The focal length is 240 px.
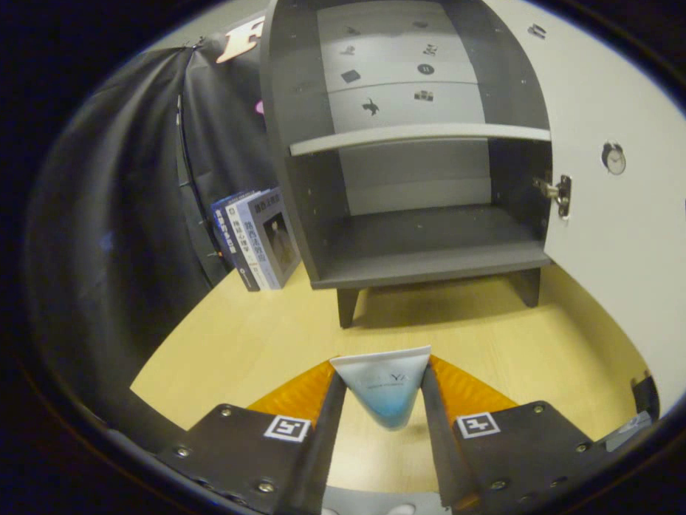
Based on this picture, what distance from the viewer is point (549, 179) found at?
22.8cm

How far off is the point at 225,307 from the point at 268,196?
12.83 inches

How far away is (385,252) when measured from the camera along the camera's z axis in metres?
0.363

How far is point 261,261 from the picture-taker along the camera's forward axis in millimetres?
531

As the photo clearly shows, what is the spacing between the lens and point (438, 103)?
386 millimetres

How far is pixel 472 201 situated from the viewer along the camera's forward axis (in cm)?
49.3

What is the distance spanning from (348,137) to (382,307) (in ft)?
1.069

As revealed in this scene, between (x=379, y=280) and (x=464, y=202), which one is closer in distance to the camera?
(x=379, y=280)

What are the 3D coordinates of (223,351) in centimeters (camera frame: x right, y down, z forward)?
(-24.7, 20.6, 40.7)

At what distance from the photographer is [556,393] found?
0.163m

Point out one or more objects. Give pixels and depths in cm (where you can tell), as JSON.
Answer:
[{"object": "metal hinge", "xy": [557, 192], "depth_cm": 20.2}, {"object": "tube", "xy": [382, 390], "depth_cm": 11.5}, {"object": "small grey cabinet", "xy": [416, 139]}, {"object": "black cloth wall", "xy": [128, 213]}]

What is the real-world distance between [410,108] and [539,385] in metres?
0.607

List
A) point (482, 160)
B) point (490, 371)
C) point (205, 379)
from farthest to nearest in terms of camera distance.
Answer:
point (482, 160) → point (205, 379) → point (490, 371)

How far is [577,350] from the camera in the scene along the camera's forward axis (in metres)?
0.199

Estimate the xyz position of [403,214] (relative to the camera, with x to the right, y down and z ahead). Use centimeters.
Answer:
(13.0, -10.8, 50.9)

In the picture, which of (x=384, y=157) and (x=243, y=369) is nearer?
(x=243, y=369)

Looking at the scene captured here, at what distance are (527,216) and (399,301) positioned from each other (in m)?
0.298

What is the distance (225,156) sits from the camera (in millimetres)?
667
